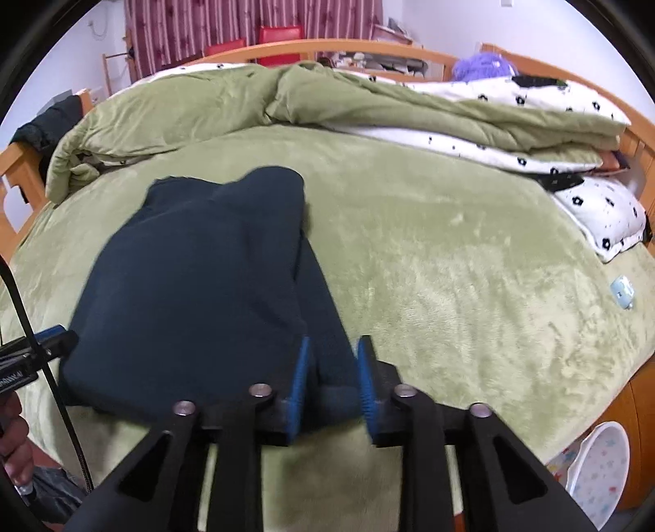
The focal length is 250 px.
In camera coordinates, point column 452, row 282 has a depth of 238 mm.
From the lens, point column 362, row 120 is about 468 mm away.
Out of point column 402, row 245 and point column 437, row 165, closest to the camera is point column 402, row 245.
